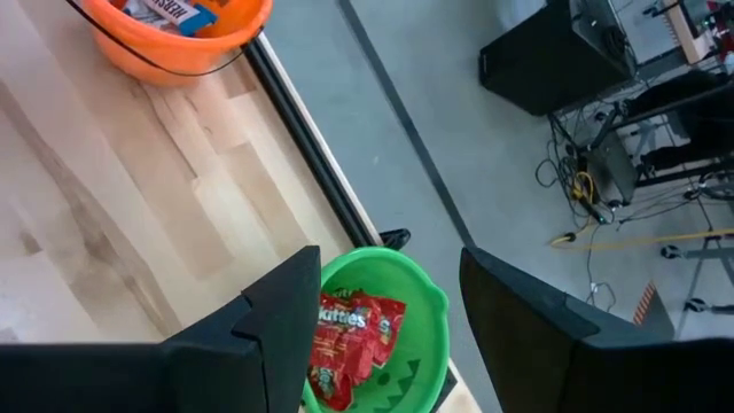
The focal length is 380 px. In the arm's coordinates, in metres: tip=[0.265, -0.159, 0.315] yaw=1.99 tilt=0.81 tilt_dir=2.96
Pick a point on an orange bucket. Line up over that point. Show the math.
Orange bucket: at (185, 56)
Going straight down, the gripper lands at: (208, 298)
Offset right in the picture ≈ -0.061 m
Offset up in the picture ≈ 0.188 m
Picture right, in the arm's axes = (cos(yaw), sin(yaw)) = (cos(1.99), sin(1.99)) = (-0.407, 0.913)
Picture up, in the arm's axes = (-sin(yaw), cos(yaw)) = (-0.913, -0.407)
Move = offset right * picture right + offset up * picture up = -0.061 * (-0.407, 0.913) + 0.188 * (-0.913, -0.407) = (-0.147, -0.132) m
New position = tip + move = (0.265, -0.159) + (-0.147, -0.132) = (0.118, -0.291) m
Distance to move = sqrt((-0.147)^2 + (-0.132)^2) = 0.198 m
Lined up already (within 0.02 m)? 0.198 >= 0.02, so no
